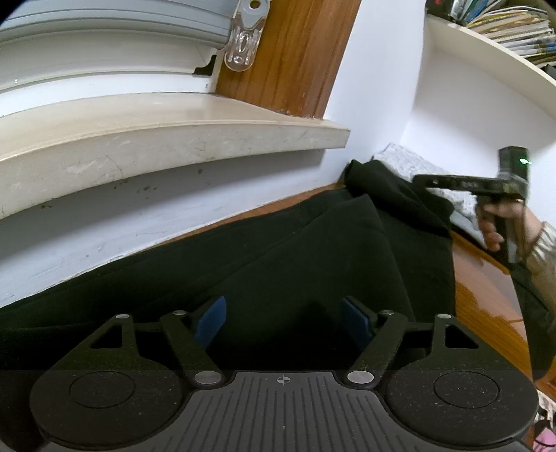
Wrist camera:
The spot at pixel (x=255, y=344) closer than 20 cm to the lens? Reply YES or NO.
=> YES
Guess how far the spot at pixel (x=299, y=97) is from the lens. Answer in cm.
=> 23.3 cm
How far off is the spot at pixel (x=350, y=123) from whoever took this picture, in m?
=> 0.399 m
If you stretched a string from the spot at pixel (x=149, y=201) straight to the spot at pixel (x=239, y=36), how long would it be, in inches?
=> 7.1 in
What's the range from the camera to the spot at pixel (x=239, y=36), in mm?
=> 196 mm
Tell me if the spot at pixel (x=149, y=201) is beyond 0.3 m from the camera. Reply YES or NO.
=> NO
